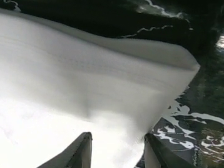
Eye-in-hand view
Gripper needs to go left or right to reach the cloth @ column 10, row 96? left
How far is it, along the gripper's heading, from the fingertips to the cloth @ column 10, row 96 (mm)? 22 mm
